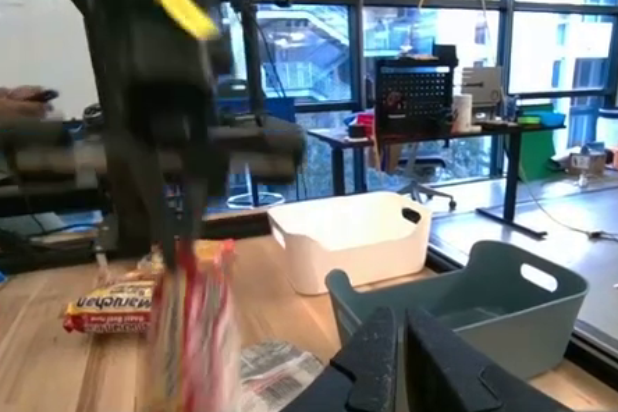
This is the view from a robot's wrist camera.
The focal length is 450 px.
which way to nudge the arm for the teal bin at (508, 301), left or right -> right
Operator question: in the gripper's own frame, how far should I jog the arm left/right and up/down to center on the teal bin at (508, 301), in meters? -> 0.139 right, 0.158 down
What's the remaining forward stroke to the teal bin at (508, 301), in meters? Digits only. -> 0.319
